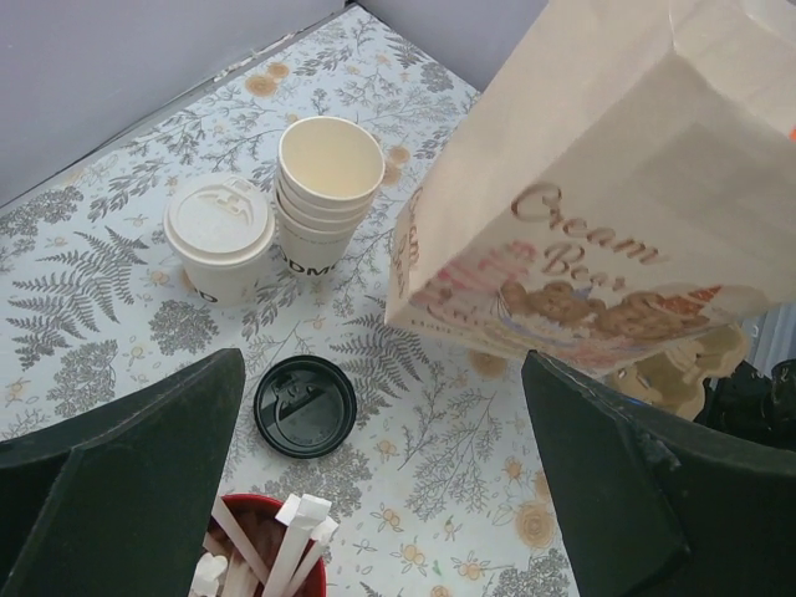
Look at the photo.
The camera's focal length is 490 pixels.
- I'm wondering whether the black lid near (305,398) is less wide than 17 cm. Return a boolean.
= true
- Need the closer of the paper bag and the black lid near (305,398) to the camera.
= paper bag
